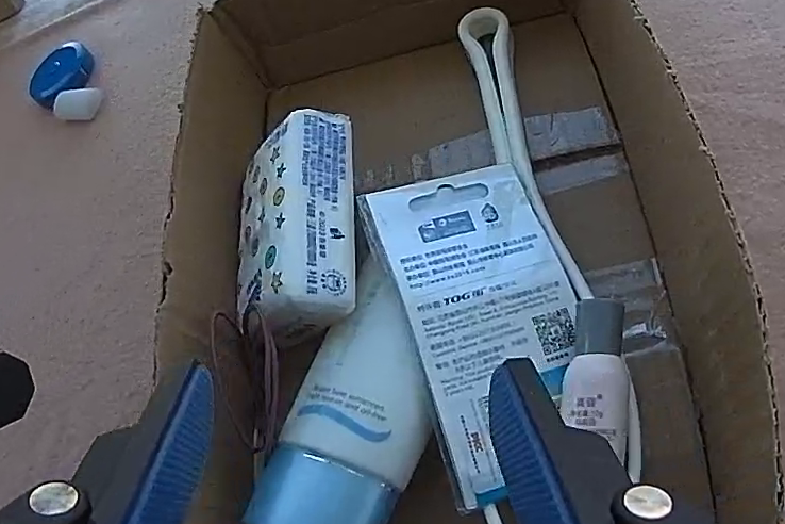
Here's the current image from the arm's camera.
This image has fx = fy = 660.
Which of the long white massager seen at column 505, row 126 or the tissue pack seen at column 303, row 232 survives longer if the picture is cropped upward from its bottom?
the long white massager
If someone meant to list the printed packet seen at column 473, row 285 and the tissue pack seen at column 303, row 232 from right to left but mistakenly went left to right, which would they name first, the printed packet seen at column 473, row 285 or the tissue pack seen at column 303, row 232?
the tissue pack
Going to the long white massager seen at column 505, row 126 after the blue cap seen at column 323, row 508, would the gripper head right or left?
right
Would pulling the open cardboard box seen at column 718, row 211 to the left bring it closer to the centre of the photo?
yes
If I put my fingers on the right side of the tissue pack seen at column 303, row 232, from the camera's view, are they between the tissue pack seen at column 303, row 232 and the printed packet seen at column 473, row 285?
yes
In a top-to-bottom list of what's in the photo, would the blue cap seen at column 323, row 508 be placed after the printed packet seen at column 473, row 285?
yes
